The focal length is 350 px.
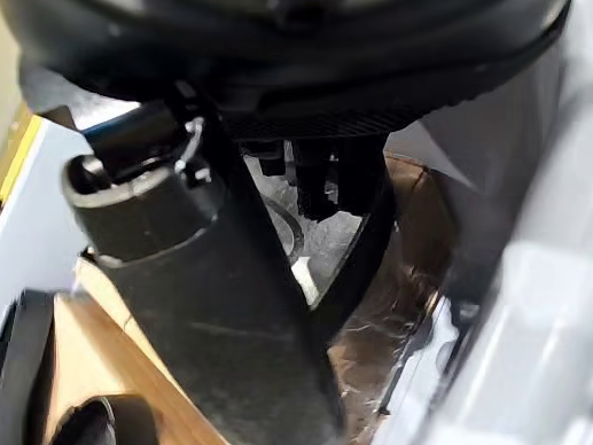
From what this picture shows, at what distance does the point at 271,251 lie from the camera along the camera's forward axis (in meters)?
0.062

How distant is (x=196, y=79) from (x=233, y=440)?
2.77 inches

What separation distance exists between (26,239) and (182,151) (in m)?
0.330

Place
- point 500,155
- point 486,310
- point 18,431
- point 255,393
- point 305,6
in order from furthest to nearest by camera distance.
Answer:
point 18,431 > point 500,155 > point 486,310 > point 255,393 > point 305,6

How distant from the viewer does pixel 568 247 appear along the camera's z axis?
87mm

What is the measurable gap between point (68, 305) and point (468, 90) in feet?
1.076

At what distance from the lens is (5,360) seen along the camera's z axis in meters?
0.267

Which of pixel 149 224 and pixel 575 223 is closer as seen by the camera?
pixel 149 224

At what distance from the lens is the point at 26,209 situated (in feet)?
0.944

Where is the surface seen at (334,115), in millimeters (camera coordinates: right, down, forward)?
(7, -20, 64)

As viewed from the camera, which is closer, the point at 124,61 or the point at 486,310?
the point at 124,61

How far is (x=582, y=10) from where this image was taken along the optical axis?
0.094 meters

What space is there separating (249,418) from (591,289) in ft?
0.271

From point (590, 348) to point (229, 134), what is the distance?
93 mm

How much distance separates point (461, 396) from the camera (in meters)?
0.090

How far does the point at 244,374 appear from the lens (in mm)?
65

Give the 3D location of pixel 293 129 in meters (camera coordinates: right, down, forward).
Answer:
(-0.001, -0.018, 0.066)

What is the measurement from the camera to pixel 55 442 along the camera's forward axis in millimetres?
196

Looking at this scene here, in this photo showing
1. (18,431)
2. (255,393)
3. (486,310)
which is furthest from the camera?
(18,431)

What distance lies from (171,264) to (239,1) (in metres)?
0.038

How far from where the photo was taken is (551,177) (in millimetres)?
95

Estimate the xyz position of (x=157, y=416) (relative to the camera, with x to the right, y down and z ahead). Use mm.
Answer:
(-85, 118, 206)

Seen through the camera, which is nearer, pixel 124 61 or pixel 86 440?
pixel 124 61
